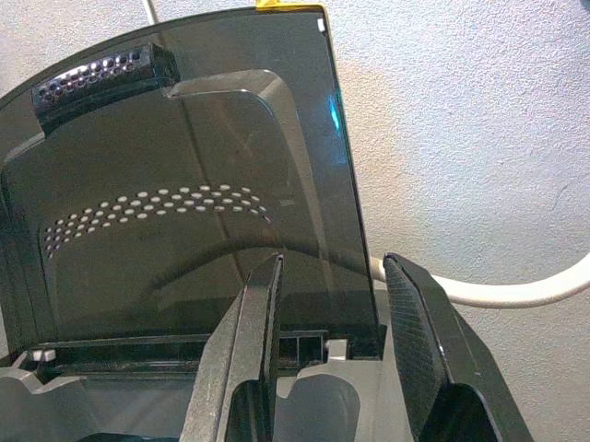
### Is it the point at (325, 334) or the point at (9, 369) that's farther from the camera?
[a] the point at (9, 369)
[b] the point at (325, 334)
a

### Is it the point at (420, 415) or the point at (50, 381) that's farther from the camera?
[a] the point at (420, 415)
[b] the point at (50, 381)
b

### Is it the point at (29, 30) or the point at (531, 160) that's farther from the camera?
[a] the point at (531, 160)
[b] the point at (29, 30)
b

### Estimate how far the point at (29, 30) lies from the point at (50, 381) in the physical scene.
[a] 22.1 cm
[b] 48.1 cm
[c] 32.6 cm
b

